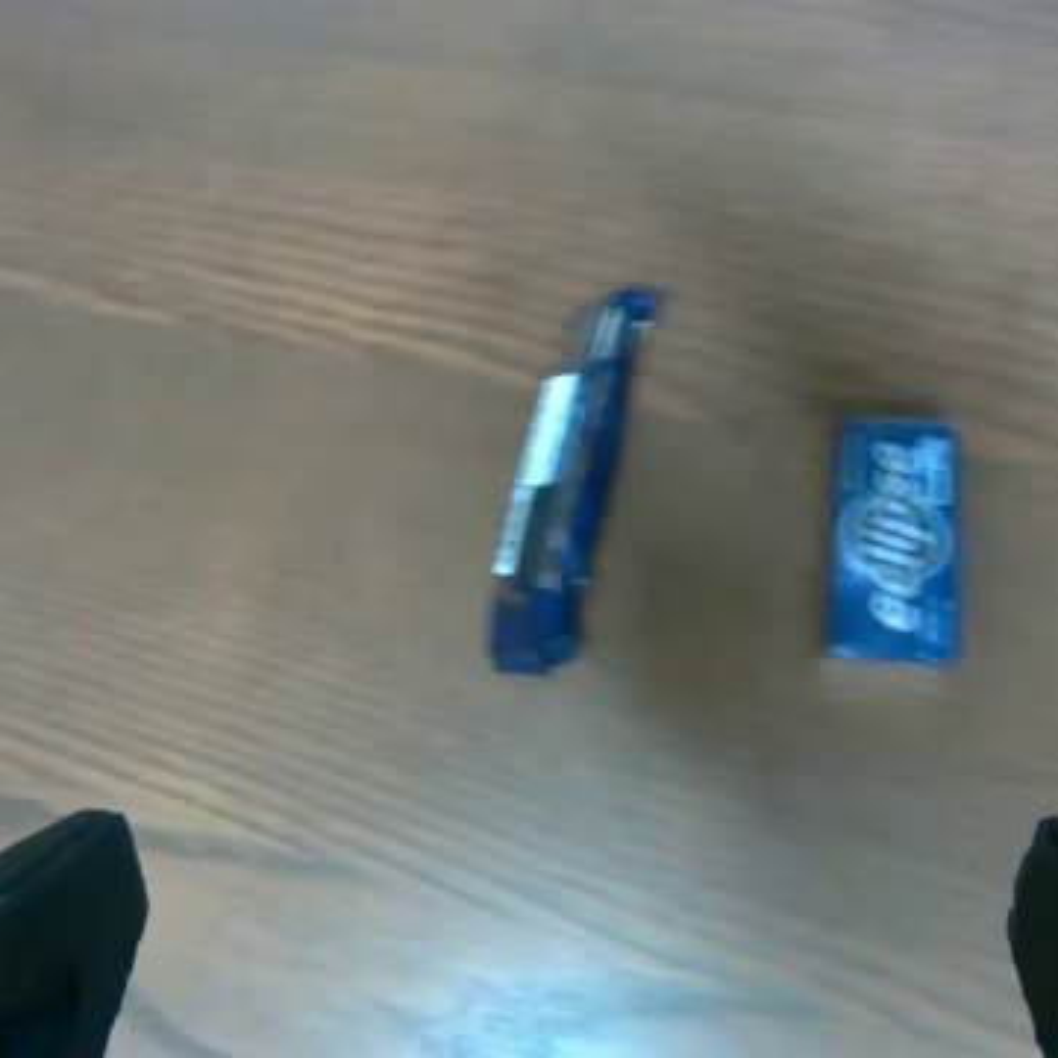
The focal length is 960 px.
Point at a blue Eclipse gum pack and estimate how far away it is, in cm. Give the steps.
Location: (897, 454)
Edges: (891, 658), (904, 420)
Size in the image = sqrt((904 - 891)**2 + (658 - 420)**2) = 238 px
Actual size ~ 7.9 cm
Distance from the camera = focal length * actual size / size in the image = 960 * 7.9 / 238 = 31.9 cm
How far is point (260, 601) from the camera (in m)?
0.350
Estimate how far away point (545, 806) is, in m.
0.315
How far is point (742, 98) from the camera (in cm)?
39.5
